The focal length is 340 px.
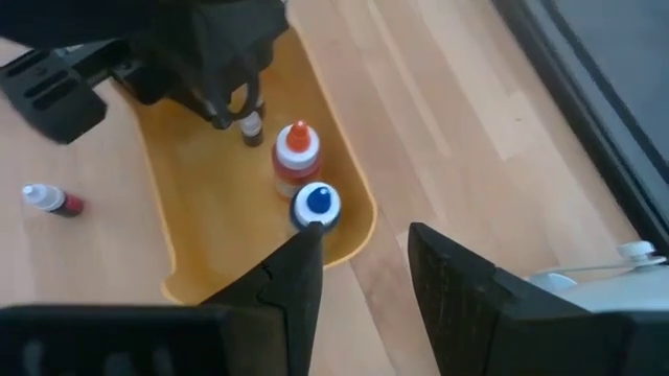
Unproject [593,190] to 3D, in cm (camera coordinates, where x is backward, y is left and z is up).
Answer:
(-35.3, -26.9, -0.2)

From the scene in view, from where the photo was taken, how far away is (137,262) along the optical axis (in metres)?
0.273

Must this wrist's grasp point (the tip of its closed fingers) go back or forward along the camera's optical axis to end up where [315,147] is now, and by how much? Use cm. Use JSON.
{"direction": "forward", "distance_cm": 11.0}

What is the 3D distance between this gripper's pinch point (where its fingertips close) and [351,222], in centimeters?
14.3

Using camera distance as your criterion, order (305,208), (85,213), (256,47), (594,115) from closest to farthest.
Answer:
(256,47), (305,208), (85,213), (594,115)

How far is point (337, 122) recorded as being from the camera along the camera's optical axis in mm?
246

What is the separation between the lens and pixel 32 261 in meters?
0.263

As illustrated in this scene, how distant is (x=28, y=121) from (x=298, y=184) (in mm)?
150

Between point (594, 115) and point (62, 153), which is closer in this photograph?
point (62, 153)

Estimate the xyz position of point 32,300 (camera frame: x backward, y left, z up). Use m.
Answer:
(-0.255, 0.228, -0.084)

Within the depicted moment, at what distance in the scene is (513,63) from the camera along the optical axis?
0.391 metres

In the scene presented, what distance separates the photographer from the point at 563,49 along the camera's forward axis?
1.249 ft

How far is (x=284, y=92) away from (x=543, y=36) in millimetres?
303

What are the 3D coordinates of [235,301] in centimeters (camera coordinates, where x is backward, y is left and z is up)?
(-6.0, 1.7, -2.0)

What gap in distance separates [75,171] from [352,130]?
24.7 centimetres

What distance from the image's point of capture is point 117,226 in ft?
0.918

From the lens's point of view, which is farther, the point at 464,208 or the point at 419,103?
the point at 419,103

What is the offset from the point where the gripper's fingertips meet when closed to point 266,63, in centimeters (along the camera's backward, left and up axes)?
(-8.4, 5.0, 9.0)

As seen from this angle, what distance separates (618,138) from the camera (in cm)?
35.6

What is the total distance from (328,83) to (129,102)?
18.2 centimetres

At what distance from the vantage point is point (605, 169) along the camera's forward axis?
1.166 feet

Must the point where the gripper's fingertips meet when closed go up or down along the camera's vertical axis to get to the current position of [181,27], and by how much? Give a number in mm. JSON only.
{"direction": "up", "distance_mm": 92}

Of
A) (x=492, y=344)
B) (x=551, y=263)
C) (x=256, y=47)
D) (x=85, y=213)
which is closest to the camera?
(x=492, y=344)

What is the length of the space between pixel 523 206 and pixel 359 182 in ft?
0.644

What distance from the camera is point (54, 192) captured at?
0.820ft

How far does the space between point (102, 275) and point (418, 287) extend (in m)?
0.271

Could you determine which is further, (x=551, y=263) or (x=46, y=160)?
(x=551, y=263)
